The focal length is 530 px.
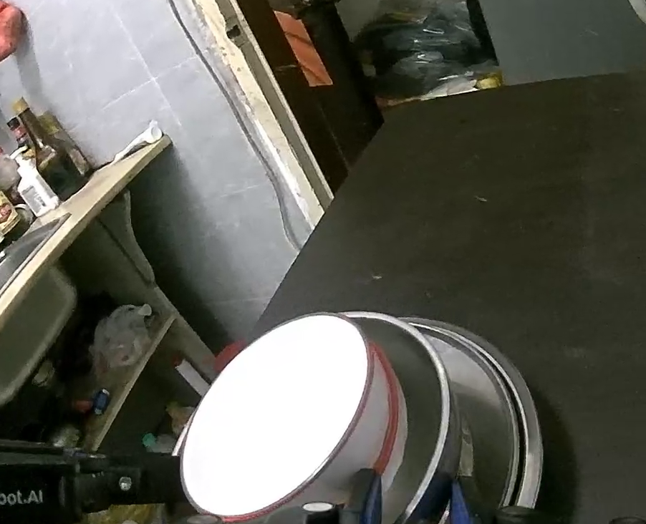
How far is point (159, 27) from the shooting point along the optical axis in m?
0.920

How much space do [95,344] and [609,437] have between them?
4.073ft

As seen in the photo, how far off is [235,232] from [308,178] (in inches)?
9.38

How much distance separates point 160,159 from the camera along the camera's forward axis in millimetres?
1144

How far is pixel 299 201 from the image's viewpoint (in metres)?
1.096

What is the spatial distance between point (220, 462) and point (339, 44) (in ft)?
4.825

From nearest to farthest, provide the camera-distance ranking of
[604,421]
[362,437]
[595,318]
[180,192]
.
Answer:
[362,437] → [604,421] → [595,318] → [180,192]

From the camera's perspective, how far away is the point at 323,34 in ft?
4.865

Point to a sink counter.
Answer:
(13,263)

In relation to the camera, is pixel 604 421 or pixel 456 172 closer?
pixel 604 421

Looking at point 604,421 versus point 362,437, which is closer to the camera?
point 362,437

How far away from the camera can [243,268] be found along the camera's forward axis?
1.278 meters

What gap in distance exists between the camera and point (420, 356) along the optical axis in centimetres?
17.3

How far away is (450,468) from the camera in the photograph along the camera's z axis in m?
0.147

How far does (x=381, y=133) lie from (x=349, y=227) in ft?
0.585

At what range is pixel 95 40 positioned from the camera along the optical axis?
3.228 ft

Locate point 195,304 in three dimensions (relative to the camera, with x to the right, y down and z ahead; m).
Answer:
(-0.345, 0.106, 1.419)

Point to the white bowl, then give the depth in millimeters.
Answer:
(278,414), 163 millimeters

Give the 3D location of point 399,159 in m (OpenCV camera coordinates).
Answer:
(0.069, -0.097, 0.493)
